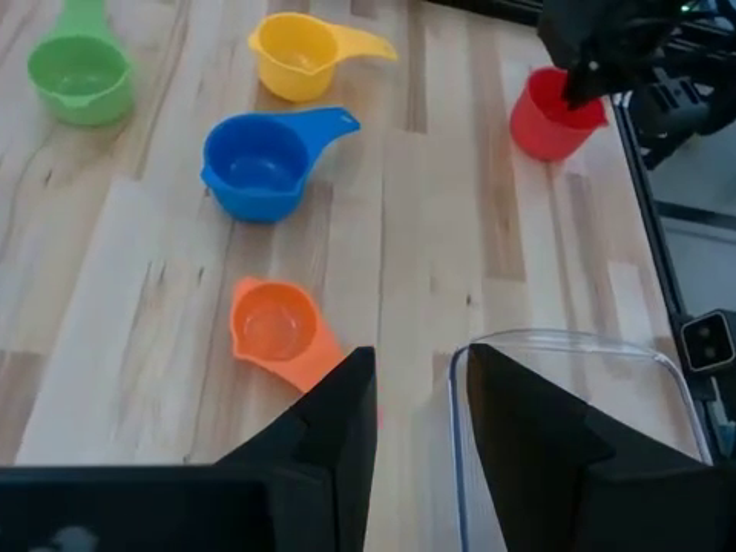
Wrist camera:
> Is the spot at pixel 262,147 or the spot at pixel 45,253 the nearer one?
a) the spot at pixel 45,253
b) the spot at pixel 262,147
a
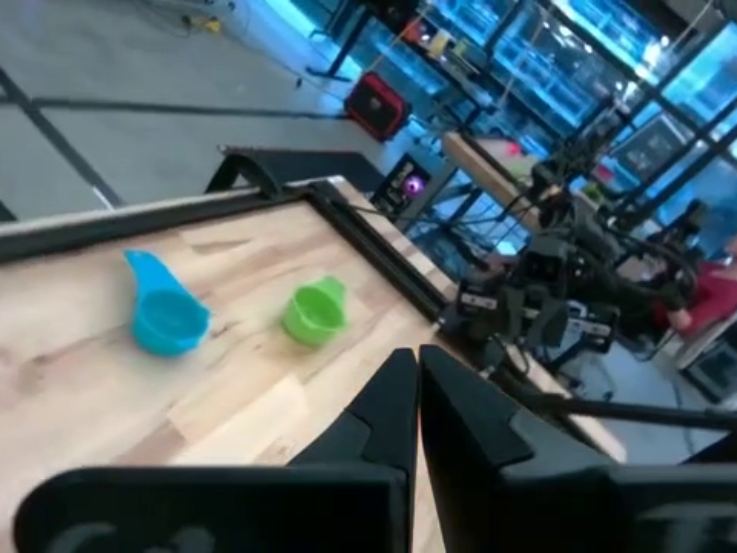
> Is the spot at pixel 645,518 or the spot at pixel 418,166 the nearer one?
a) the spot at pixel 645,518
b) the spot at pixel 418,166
a
